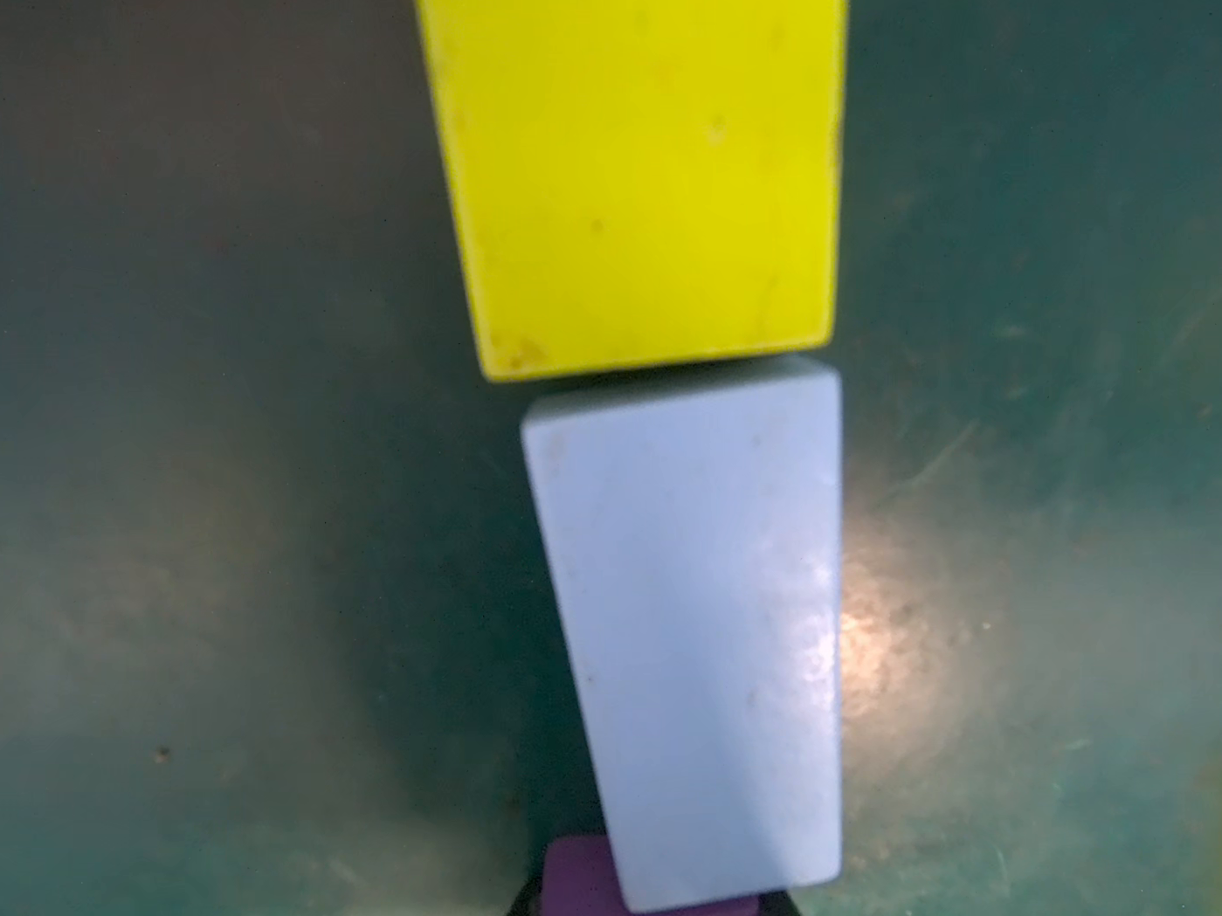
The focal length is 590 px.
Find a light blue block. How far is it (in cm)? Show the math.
Position in the image: (703, 726)
Edge pixels: (675, 376), (764, 891)
Size in pixels = √((764 − 675)² + (891 − 376)²) = 523 px
Real size ≈ 6.2 cm
Distance = focal length × real size / size in pixels = 590 × 6.2 / 523 = 7.0 cm
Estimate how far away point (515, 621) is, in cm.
7.3
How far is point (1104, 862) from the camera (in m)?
0.099
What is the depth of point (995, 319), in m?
0.063
